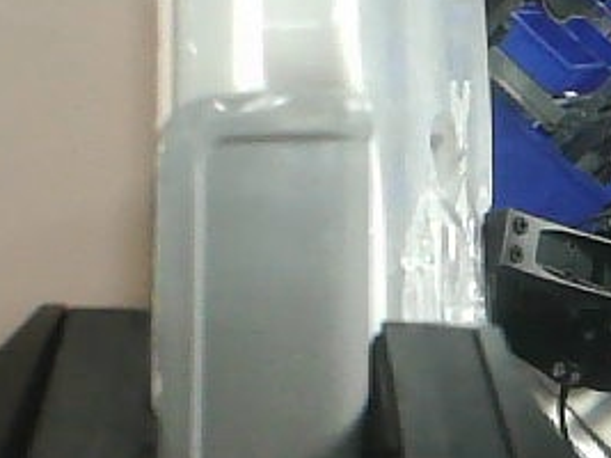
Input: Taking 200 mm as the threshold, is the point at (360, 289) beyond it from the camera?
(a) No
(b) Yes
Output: (a)
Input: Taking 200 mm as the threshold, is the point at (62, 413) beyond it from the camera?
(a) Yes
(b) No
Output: (b)
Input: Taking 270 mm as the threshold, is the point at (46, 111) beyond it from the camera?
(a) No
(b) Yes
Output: (a)
